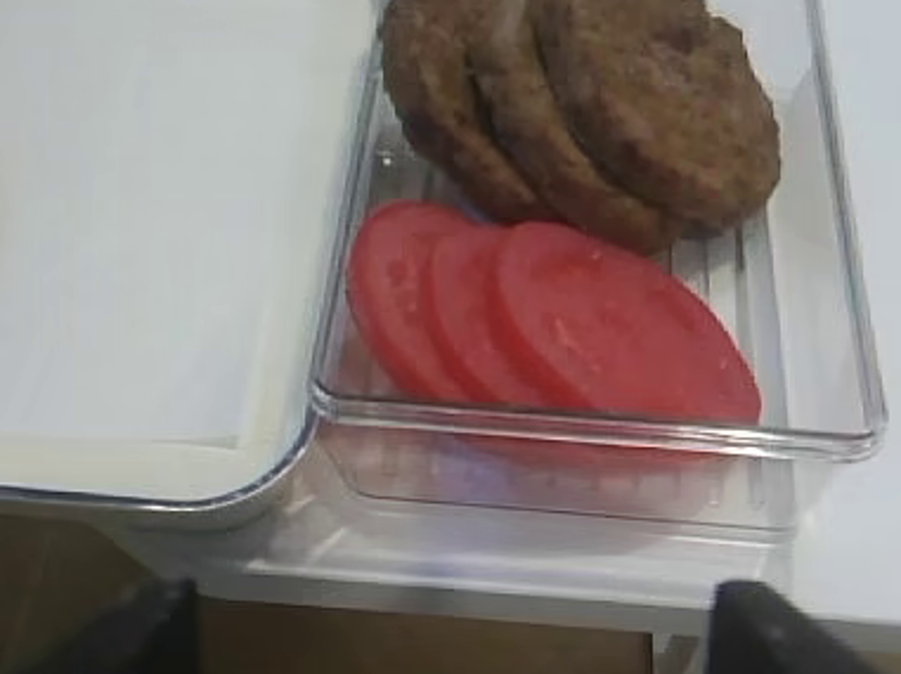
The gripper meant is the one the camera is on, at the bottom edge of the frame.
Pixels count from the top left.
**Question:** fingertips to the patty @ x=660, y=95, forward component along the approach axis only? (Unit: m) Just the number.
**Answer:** 0.238

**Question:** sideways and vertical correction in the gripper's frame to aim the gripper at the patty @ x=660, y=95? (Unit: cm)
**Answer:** right: 5.9 / up: 3.5

